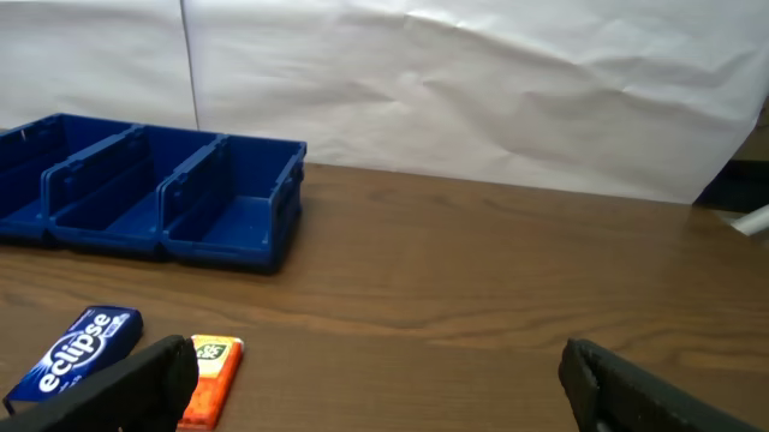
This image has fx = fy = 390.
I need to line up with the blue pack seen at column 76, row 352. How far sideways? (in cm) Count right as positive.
-19.8

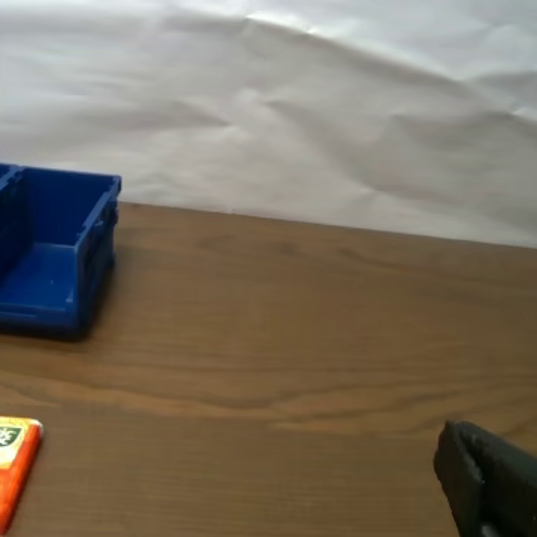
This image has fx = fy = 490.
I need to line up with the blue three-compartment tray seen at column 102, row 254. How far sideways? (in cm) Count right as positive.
-10.1

